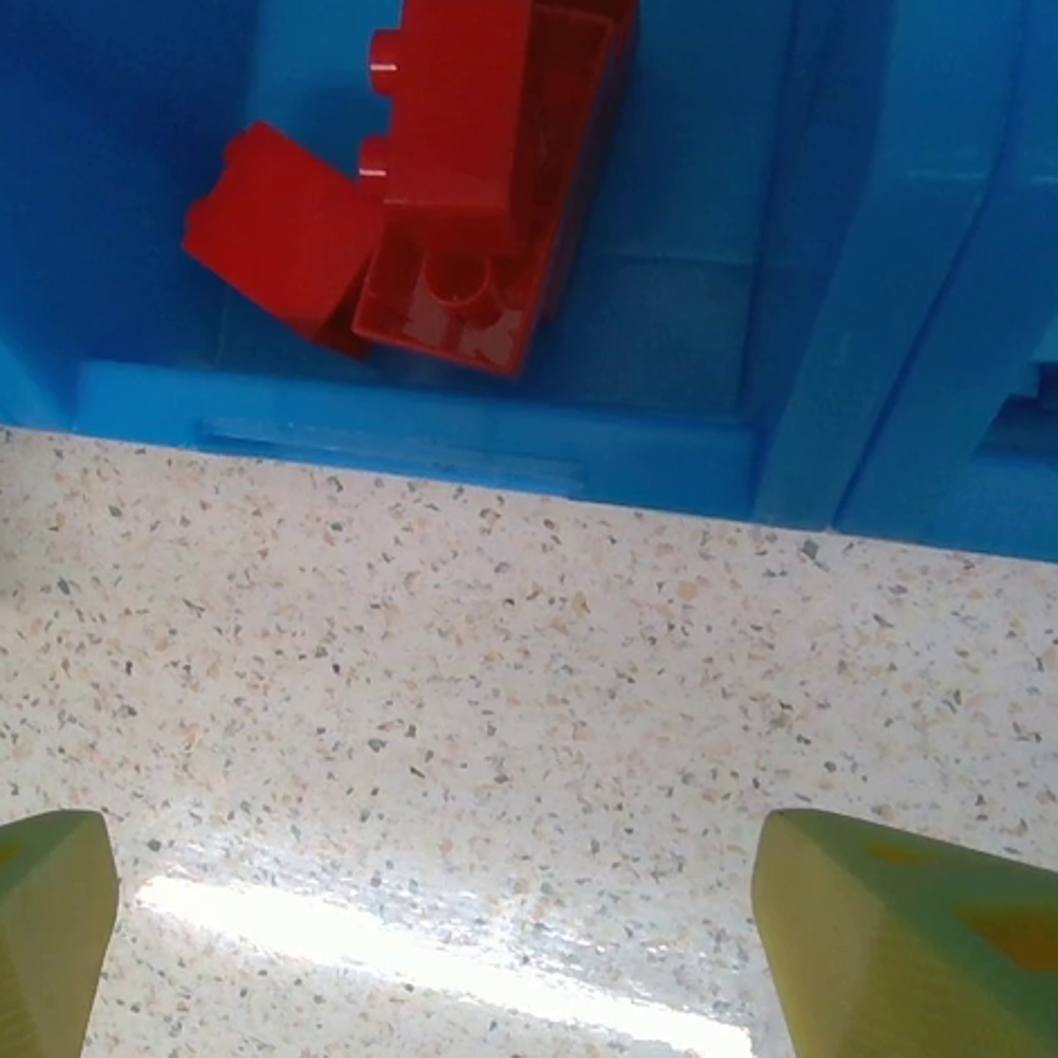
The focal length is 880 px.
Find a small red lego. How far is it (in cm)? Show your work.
Location: (288, 227)
Opposite edges: (258, 306), (343, 176)
Size in the image = sqrt((343 - 258)^2 + (306 - 176)^2) = 155 px
Physical size ≈ 3.2 cm
Distance = focal length * physical size / size in the image = 880 * 3.2 / 155 = 18.2 cm
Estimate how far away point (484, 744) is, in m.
0.211
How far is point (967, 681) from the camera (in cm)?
18.2
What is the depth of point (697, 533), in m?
0.196
